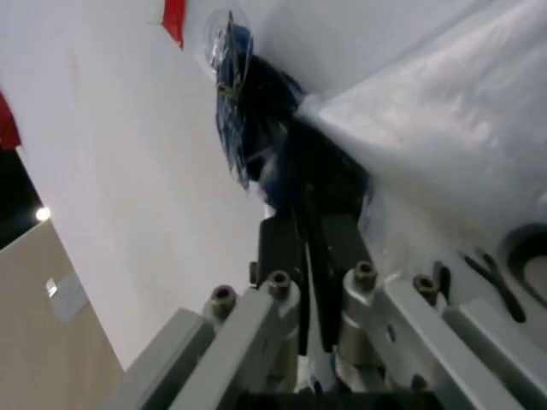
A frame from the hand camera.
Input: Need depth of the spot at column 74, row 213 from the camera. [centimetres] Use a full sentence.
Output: Looking through the camera, the spot at column 74, row 213 is about 57.5 cm away.
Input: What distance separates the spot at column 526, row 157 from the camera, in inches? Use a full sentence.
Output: The estimated depth of the spot at column 526, row 157 from the camera is 3.0 in.
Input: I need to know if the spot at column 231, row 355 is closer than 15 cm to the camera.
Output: yes
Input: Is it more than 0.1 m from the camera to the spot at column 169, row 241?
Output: yes
